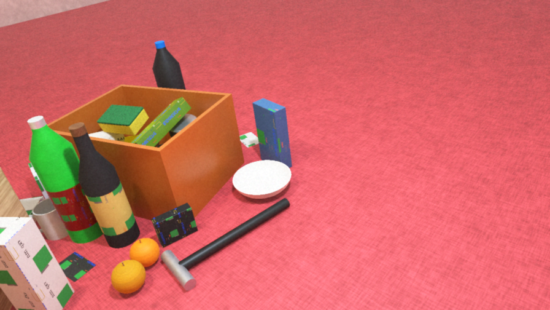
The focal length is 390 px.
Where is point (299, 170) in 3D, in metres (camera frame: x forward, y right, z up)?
(1.091, 0.069, -0.044)

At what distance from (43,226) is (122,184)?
0.690 ft

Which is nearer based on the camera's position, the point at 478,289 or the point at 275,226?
the point at 478,289

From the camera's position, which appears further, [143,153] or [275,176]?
[275,176]

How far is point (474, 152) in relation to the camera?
106.9cm

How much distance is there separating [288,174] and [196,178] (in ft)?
0.789

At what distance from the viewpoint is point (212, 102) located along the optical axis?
3.528 feet

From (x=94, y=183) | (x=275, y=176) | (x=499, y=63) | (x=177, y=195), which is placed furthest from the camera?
(x=499, y=63)

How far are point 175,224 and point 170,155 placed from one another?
158 millimetres

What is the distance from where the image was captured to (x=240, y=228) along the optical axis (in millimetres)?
881

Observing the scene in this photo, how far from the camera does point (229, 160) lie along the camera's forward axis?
108.3 centimetres

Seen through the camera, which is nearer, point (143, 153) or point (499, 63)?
point (143, 153)

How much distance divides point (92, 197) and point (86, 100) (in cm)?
108.2

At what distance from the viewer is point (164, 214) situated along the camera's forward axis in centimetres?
87.8

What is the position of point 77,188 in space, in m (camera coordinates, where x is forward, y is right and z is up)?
(0.874, -0.441, -0.075)

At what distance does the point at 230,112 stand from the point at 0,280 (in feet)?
2.014

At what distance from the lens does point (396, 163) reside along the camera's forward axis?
1.065 m

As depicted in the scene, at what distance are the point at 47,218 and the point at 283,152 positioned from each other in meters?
0.601

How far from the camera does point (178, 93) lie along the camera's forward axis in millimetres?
1113

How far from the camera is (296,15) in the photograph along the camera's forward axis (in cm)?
268.9

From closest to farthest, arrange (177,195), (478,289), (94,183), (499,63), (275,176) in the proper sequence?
(478,289), (94,183), (177,195), (275,176), (499,63)

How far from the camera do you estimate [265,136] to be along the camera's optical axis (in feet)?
3.549

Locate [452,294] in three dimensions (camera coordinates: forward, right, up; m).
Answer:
(0.704, 0.319, -0.250)
